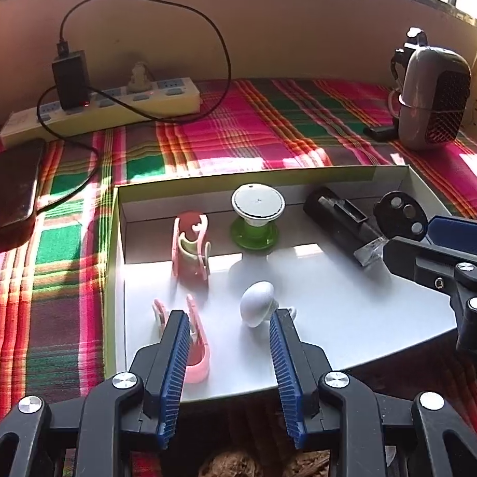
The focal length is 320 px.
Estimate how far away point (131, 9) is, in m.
0.352
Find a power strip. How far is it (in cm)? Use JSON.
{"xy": [166, 102], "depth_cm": 34.6}
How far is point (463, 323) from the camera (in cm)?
7.8
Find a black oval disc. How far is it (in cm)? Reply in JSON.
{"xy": [402, 214], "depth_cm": 21.9}
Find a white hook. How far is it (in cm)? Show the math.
Position in the image: (258, 303)
Edges: (240, 312), (274, 295)
Apparent span = sqrt((274 - 240)^2 + (312 - 295)^2) = 38 px
Real span ≈ 2.0 cm
Depth = focal length * real span / apparent span = 320 * 2.0 / 38 = 16.8 cm
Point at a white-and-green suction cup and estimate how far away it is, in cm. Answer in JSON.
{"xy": [257, 216], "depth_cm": 19.4}
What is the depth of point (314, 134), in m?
0.346
